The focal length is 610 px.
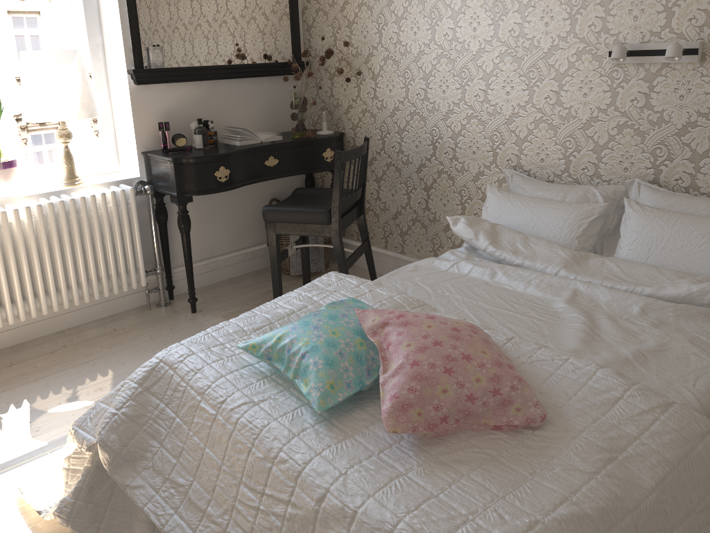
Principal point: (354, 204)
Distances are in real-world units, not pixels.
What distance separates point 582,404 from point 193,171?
7.12ft

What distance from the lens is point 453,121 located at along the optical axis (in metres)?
3.02

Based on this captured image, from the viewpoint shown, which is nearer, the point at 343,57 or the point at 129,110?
the point at 129,110

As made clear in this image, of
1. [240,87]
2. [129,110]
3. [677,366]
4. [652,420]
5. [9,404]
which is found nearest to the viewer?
[652,420]

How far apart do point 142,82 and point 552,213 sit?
6.86 ft

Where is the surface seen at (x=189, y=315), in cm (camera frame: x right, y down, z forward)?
(-85, 57, 315)

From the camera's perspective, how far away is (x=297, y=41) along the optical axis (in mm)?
3723

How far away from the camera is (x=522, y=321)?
1821 mm

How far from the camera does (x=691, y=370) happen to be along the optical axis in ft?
4.96

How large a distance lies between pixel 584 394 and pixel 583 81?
1532mm

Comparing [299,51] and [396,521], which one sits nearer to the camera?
[396,521]

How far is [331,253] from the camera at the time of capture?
13.0 ft

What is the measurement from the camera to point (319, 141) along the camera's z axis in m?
3.43

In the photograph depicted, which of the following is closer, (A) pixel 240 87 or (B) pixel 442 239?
(B) pixel 442 239

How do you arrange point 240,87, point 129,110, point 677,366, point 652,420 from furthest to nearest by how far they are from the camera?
1. point 240,87
2. point 129,110
3. point 677,366
4. point 652,420

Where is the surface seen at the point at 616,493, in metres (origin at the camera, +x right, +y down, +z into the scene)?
(0.46, 0.51, 1.08)

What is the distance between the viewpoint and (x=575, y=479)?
111 cm

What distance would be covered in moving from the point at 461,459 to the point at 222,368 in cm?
67

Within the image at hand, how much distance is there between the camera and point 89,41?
316cm

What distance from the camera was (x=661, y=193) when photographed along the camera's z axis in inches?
88.1

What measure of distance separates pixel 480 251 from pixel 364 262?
1.38 m

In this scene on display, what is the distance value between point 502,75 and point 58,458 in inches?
90.9

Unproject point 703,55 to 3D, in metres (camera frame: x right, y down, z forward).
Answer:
(1.22, -0.53, 2.15)
